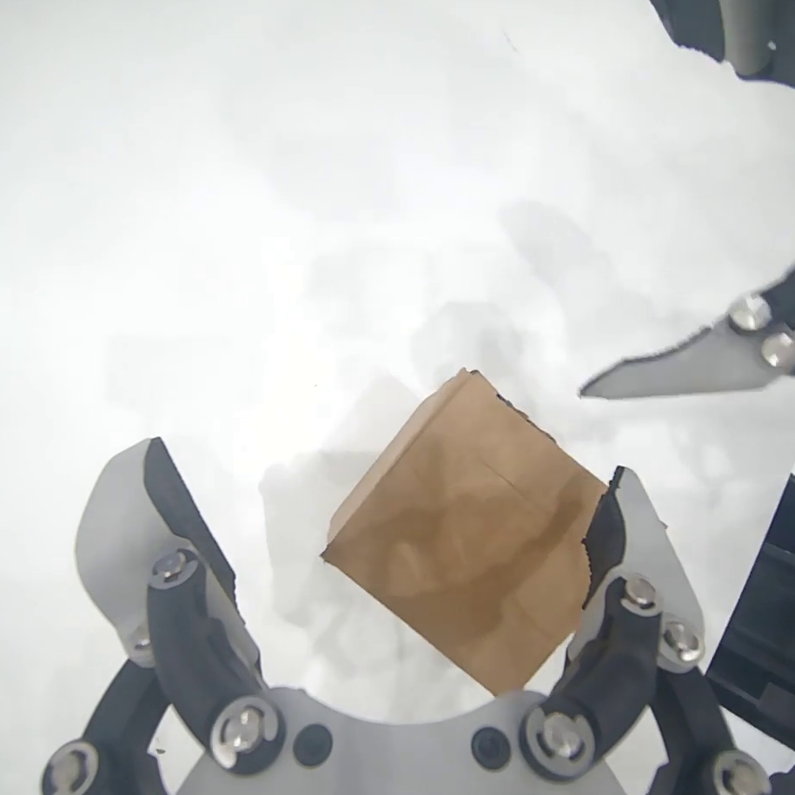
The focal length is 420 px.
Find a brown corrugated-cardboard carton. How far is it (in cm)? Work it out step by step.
Location: (465, 526)
Edges: (411, 625), (556, 443)
Size in the image = sqrt((556 - 411)^2 + (625 - 443)^2) = 233 px
True size ≈ 7.4 cm
Depth = focal length * true size / size in the image = 420 * 7.4 / 233 = 13.3 cm
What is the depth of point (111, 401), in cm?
19.9
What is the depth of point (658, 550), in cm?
9.1
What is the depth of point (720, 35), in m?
0.113
